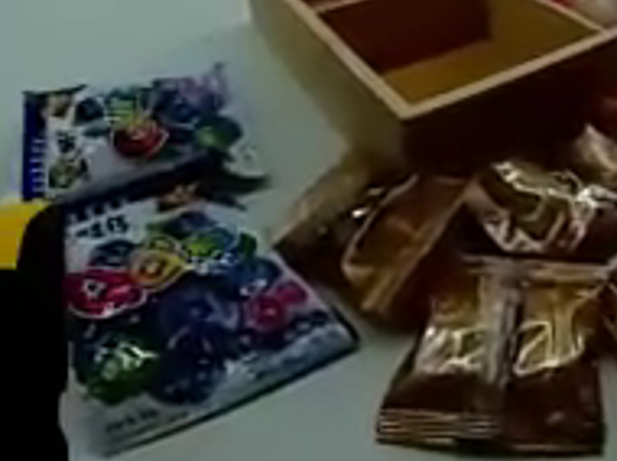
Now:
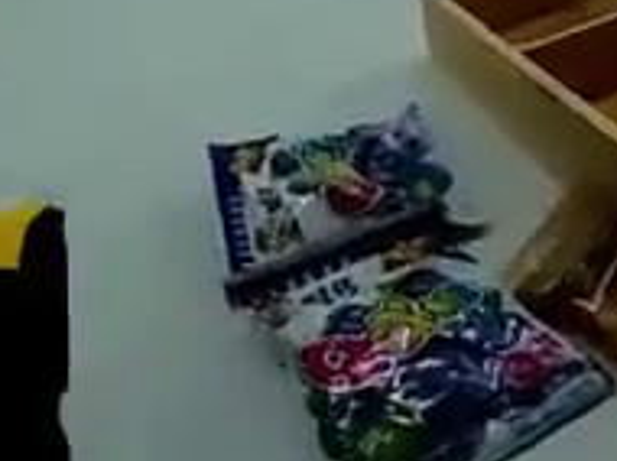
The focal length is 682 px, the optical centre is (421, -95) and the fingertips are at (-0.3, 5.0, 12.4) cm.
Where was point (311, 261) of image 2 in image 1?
[92, 199]
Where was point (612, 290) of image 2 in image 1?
[364, 245]
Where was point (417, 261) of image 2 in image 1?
[188, 204]
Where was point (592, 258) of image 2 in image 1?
[352, 213]
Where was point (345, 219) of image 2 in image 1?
[130, 161]
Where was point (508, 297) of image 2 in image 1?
[265, 244]
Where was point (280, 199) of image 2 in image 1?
[74, 141]
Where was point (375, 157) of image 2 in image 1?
[171, 107]
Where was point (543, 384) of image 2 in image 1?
[286, 330]
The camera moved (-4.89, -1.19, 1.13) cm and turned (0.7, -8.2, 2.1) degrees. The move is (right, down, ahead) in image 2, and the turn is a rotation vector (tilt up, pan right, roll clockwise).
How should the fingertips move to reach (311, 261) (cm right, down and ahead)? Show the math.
Match in image 1: (92, 199)
Lens distortion: too large to triangulate
Depth ≈ 22.7 cm
Right of the camera ≈ -4.1 cm
Down from the camera ≈ 13.2 cm
Offset = (right, down, depth) − fingertips = (-4.1, 13.2, 22.7) − (-0.3, 5.0, 12.4) = (-3.8, 8.2, 10.3) cm
Between the fingers? no
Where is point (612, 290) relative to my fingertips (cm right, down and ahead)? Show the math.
Match in image 1: (364, 245)
Lens distortion: too large to triangulate
Depth ≈ 19.4 cm
Right of the camera ≈ 6.3 cm
Down from the camera ≈ 12.8 cm
Offset = (right, down, depth) − fingertips = (6.3, 12.8, 19.4) − (-0.3, 5.0, 12.4) = (6.6, 7.8, 7.0) cm
Between the fingers? no
